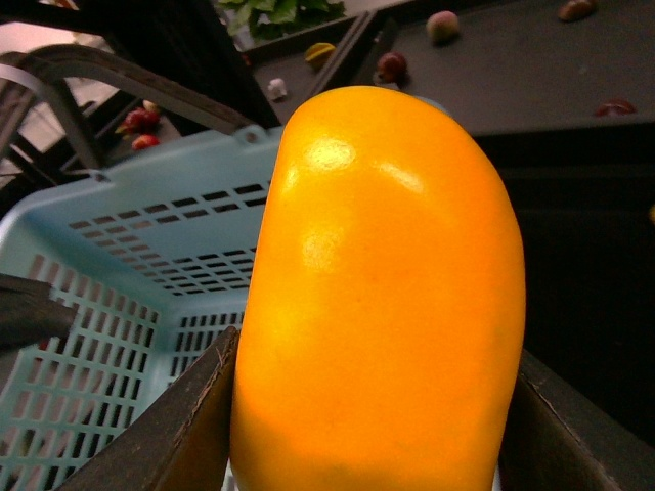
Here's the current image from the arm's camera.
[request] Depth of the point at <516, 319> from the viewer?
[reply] 7.3cm
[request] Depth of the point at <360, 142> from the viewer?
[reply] 7.3cm
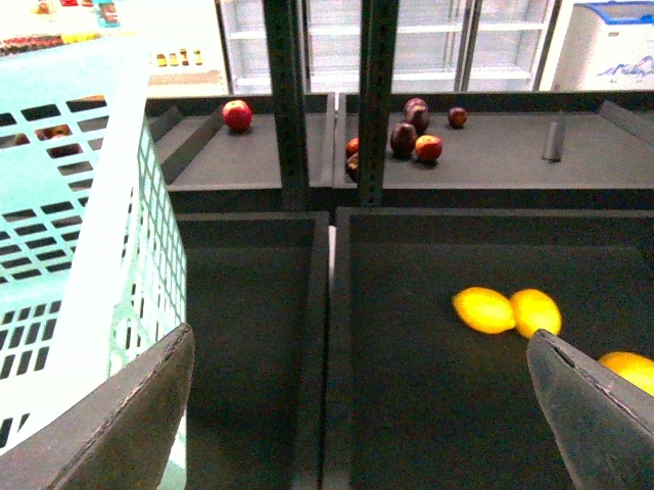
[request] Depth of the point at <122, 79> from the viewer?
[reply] 24.8cm
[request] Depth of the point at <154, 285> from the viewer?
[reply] 28.1cm
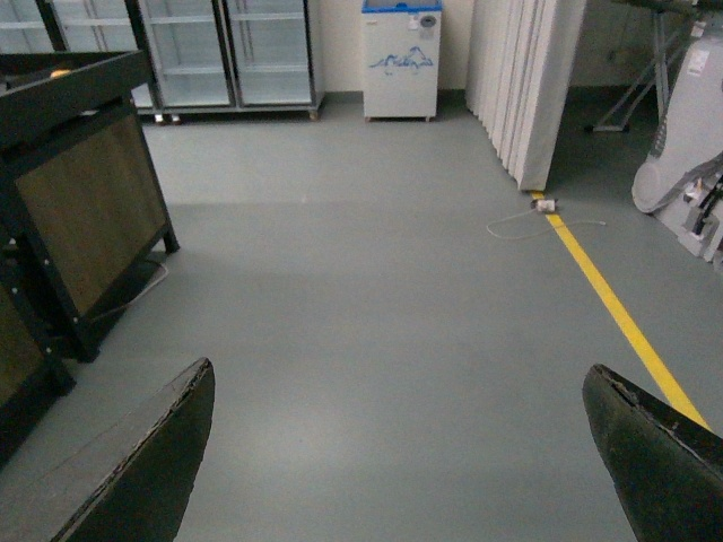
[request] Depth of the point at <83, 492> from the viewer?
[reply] 6.3cm
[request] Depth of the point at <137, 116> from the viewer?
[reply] 147.6cm
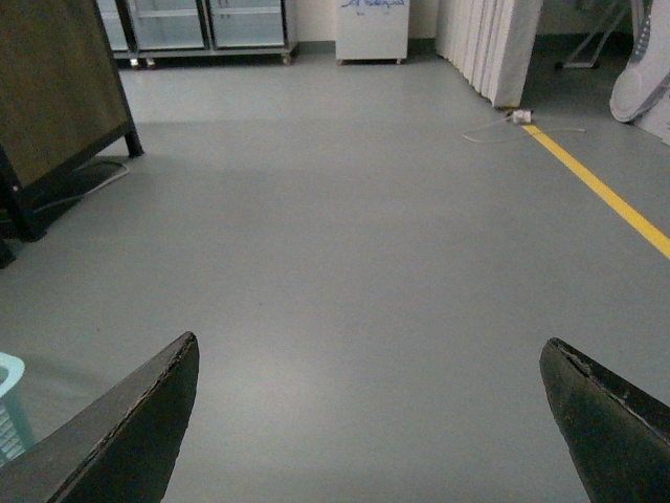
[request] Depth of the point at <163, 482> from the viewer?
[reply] 8.4cm
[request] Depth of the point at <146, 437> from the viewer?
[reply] 7.6cm
